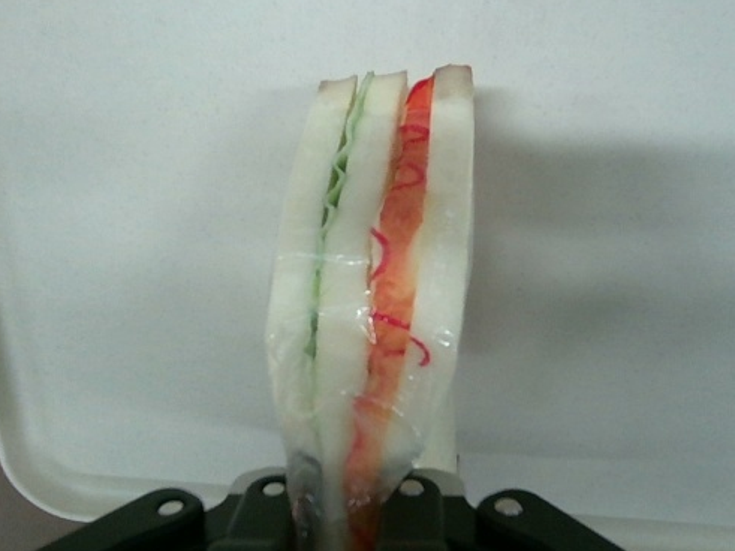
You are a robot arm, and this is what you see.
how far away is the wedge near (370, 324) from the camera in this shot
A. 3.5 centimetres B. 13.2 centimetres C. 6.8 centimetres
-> B
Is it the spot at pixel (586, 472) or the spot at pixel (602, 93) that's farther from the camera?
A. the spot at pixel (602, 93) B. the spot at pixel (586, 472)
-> B
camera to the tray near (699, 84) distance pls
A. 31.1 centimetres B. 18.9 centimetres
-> B
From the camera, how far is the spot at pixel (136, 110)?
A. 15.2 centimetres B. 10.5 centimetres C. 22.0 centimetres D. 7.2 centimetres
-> C
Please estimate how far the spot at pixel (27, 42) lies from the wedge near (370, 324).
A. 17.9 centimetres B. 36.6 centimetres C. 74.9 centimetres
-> A
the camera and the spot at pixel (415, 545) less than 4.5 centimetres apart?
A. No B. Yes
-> A
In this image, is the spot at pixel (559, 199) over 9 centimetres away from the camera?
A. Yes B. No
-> A
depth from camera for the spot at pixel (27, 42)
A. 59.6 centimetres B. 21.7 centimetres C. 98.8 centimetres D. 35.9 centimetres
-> B
